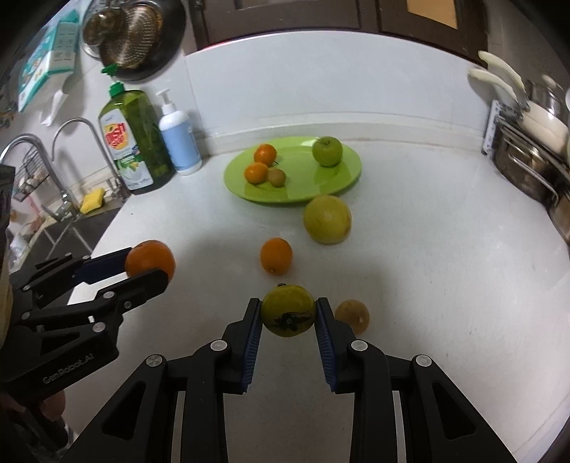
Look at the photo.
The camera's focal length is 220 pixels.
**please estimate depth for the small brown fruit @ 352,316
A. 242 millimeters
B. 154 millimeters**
B.

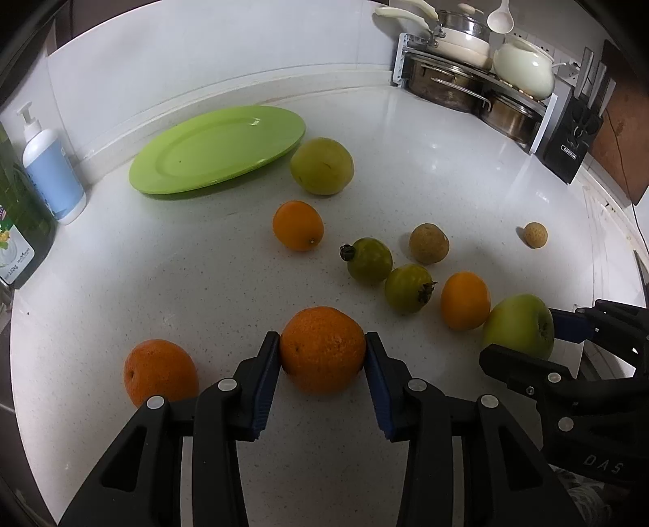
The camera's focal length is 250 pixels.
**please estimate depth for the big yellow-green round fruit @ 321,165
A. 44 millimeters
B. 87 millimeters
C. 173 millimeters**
C.

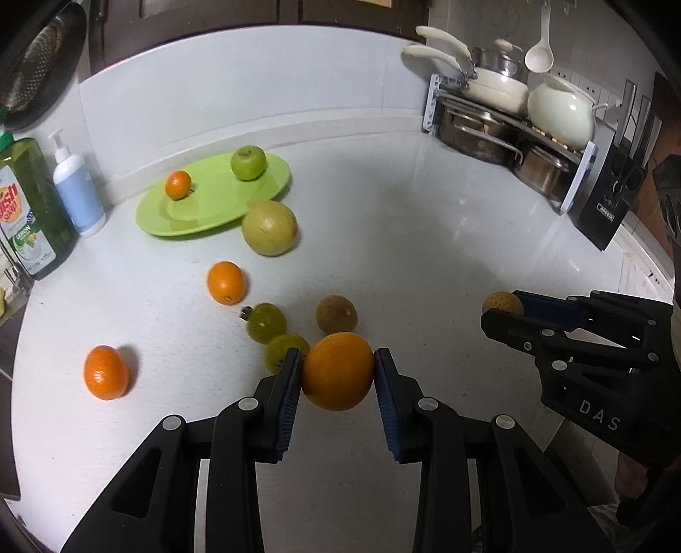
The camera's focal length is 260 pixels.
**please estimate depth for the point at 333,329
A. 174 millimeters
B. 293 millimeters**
A.

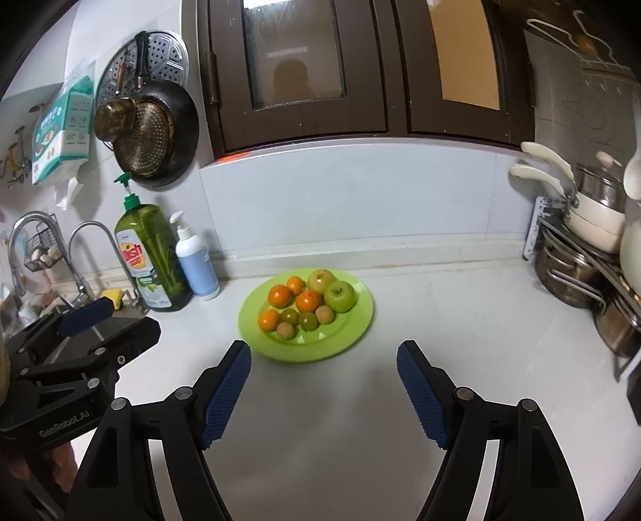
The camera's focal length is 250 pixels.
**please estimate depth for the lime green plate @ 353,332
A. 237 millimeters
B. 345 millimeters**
B.

